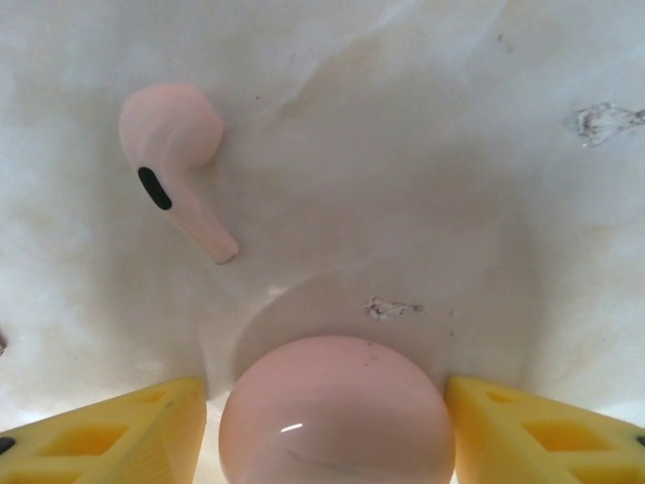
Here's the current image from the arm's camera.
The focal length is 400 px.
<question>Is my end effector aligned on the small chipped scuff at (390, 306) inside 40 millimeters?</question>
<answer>Yes</answer>
